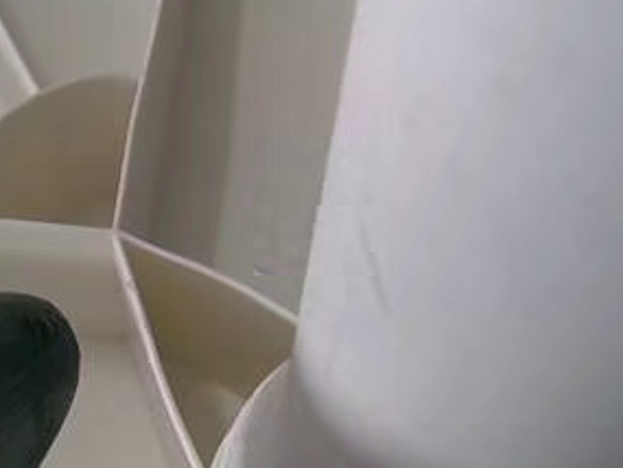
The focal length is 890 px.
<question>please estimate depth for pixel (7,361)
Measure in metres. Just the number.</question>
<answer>0.080</answer>
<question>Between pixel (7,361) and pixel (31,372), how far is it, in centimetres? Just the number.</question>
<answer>0.4</answer>
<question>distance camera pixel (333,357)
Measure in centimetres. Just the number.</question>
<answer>7.0</answer>
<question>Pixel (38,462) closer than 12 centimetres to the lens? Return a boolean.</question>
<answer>True</answer>
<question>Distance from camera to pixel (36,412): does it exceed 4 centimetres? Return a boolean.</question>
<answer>True</answer>
